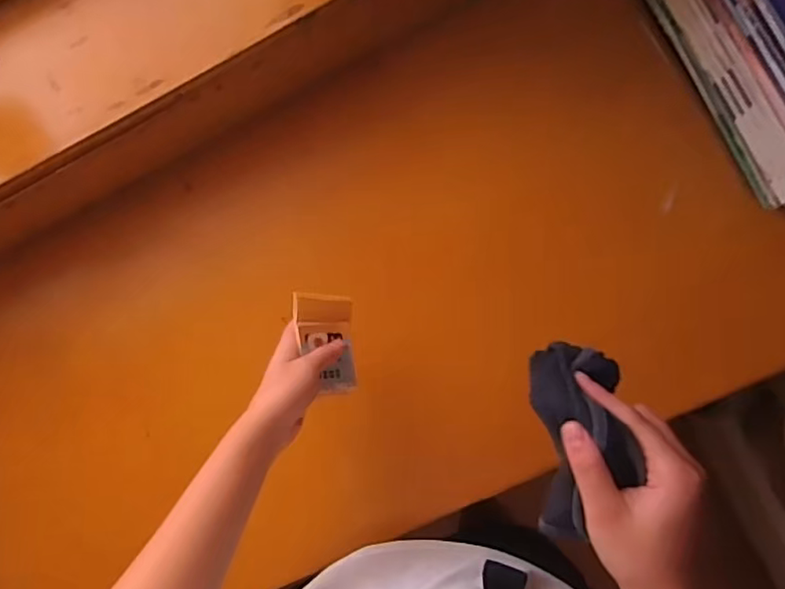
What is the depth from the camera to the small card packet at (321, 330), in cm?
54.1
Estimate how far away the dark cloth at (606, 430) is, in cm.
38.1
